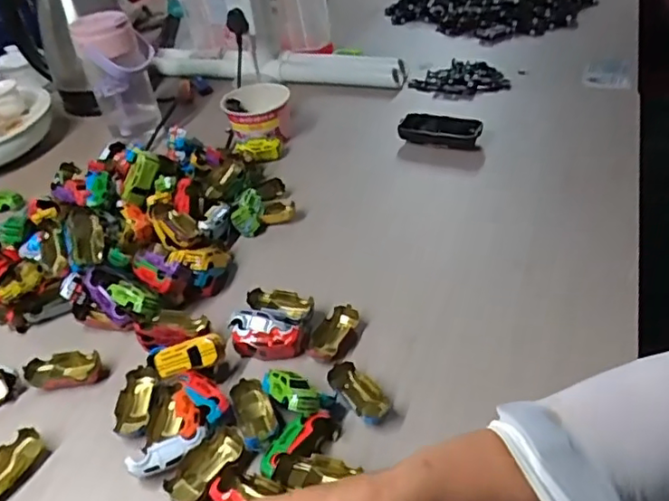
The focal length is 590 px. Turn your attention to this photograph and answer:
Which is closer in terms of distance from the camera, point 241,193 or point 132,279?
point 132,279

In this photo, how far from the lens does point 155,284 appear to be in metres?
0.59

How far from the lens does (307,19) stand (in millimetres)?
1029

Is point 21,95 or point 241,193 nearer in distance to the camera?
point 241,193

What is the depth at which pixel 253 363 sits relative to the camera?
0.55 meters

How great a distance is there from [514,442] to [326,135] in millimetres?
568

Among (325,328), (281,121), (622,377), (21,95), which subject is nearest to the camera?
(622,377)

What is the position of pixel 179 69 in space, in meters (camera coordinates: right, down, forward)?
(-0.274, -0.322, 1.055)

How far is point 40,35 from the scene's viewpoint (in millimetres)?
1006

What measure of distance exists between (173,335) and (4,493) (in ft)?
0.57

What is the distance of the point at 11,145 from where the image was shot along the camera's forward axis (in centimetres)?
90.3

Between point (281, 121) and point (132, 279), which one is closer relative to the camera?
point (132, 279)

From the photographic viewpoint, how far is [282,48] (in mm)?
1015

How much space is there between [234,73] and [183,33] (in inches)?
15.90

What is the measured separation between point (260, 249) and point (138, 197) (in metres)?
0.15

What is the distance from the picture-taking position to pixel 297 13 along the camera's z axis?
3.324ft

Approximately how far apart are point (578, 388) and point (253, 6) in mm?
786

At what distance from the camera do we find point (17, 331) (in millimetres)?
622

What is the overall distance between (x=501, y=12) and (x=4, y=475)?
2.881ft

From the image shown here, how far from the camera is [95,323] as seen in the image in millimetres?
610

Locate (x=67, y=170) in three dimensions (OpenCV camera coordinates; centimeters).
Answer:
(-34.3, -10.3, 76.9)

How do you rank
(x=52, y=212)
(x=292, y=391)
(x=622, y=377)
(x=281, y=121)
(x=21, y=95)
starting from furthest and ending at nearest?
(x=21, y=95)
(x=281, y=121)
(x=52, y=212)
(x=292, y=391)
(x=622, y=377)

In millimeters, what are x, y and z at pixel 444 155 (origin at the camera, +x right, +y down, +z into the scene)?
(143, -123, 757)
